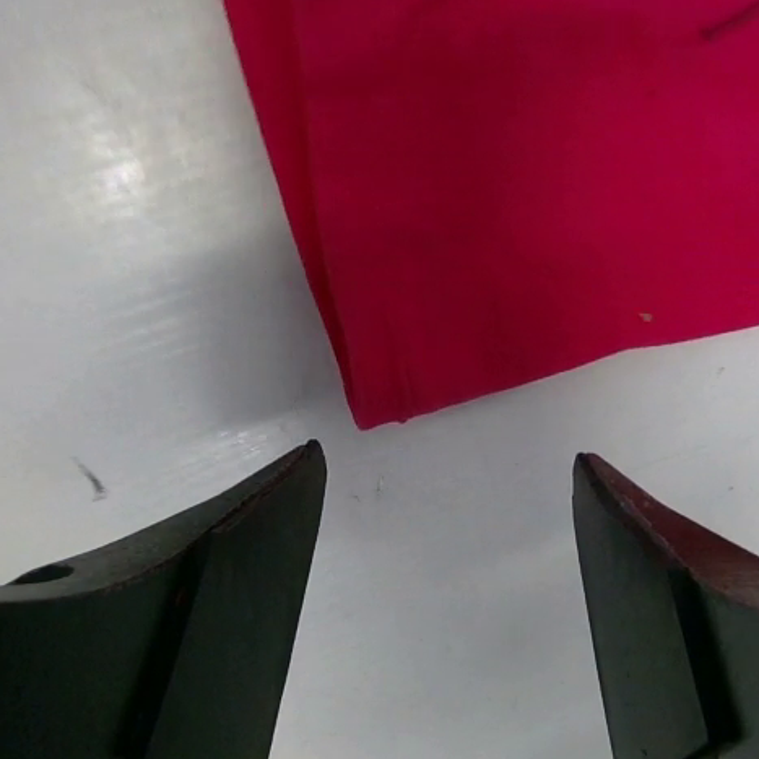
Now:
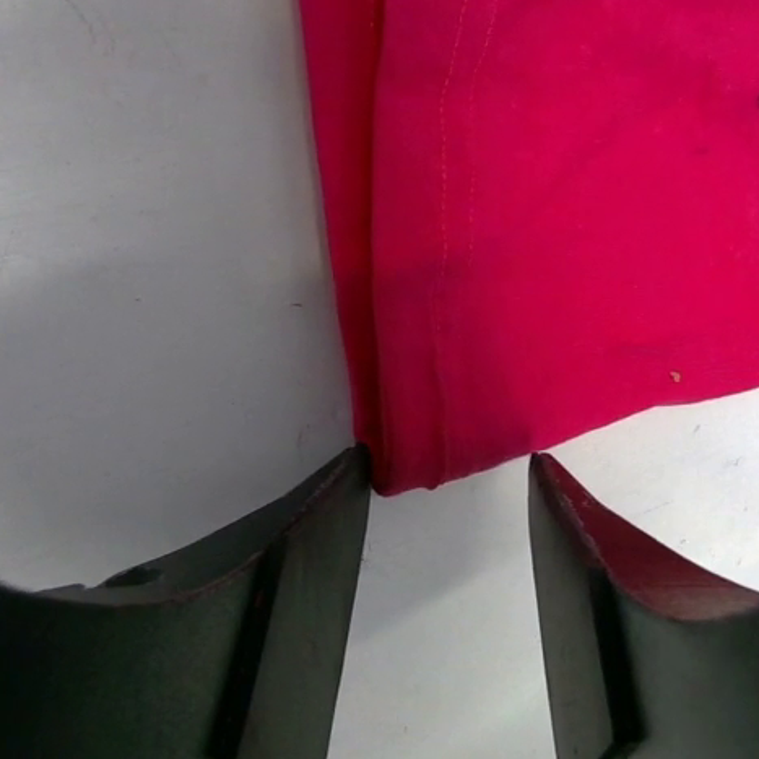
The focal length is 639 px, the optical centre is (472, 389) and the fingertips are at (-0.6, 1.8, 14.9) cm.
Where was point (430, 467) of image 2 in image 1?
[398, 405]
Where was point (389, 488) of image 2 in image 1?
[364, 422]
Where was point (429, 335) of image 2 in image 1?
[381, 293]
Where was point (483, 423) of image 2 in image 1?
[445, 367]
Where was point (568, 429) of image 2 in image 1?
[534, 372]
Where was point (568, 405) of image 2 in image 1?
[532, 350]
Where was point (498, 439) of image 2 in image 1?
[461, 381]
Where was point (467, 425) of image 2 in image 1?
[428, 368]
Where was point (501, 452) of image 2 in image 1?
[465, 392]
